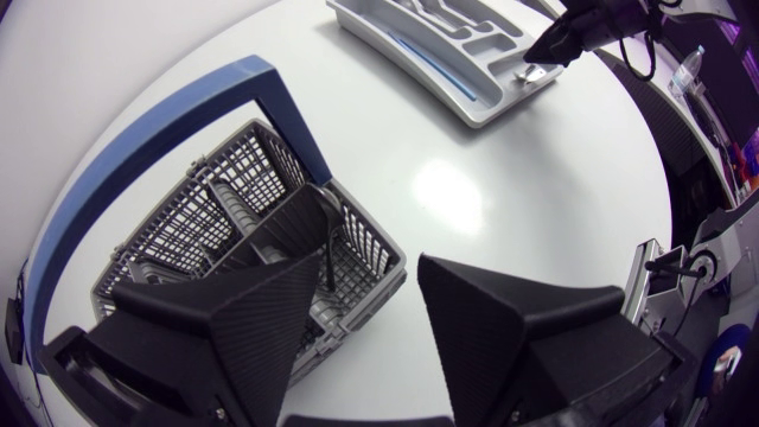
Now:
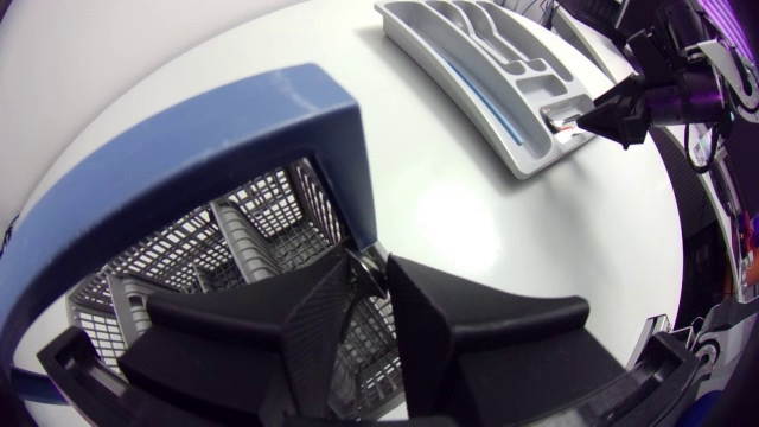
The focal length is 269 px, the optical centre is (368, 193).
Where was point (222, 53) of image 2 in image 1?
[198, 71]
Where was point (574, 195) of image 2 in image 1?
[535, 136]
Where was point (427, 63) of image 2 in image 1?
[380, 45]
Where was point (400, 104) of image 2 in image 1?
[361, 85]
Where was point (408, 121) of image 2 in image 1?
[370, 98]
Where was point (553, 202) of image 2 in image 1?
[514, 144]
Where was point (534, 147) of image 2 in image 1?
[487, 100]
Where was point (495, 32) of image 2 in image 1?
[442, 5]
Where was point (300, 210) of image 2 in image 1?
[282, 183]
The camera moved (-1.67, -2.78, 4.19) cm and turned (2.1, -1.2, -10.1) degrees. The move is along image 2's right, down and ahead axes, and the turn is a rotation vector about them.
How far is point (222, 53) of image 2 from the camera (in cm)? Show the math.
Same point in image 1: (198, 71)
Lens distortion: too large to triangulate
Depth ≈ 38.4 cm
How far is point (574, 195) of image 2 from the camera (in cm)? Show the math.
Same point in image 1: (535, 136)
Lens distortion: too large to triangulate
Depth ≈ 27.6 cm
